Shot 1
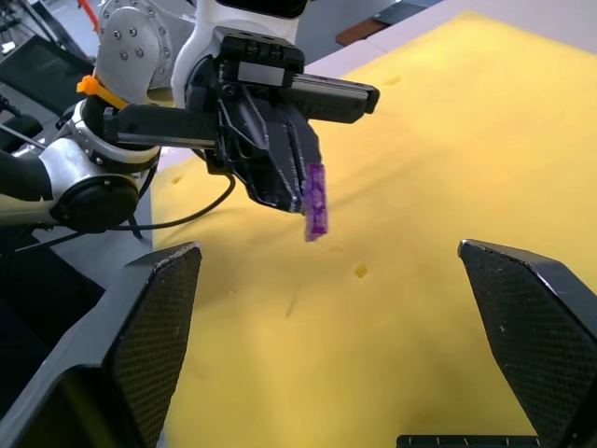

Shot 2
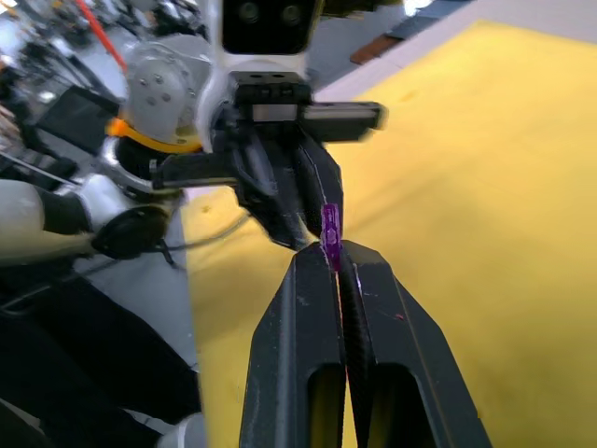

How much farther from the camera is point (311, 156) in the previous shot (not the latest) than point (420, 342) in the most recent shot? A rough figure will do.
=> 5 centimeters
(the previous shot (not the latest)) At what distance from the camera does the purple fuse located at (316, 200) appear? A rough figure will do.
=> 10 centimeters
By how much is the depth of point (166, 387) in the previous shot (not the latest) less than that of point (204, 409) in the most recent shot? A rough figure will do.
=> 22 centimeters
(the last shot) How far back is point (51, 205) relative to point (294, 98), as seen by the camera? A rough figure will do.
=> 12 centimeters
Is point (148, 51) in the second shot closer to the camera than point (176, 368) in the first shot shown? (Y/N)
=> N
